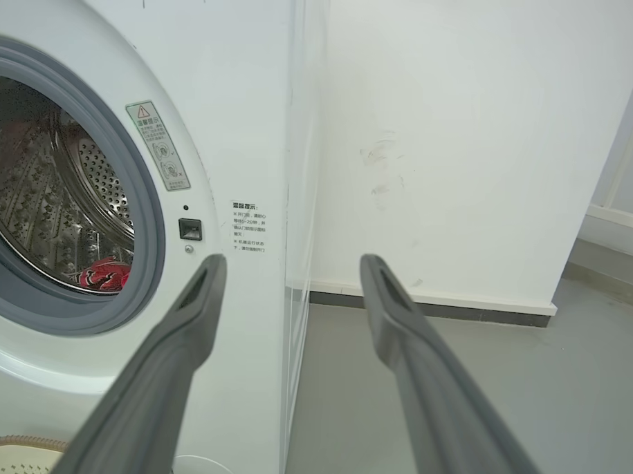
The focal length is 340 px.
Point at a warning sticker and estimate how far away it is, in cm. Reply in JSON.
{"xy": [143, 112], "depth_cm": 30.3}
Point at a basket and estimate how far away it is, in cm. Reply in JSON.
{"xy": [2, 470], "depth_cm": 47.8}
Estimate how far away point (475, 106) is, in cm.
78.8
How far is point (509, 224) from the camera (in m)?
0.875
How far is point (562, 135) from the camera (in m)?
0.779
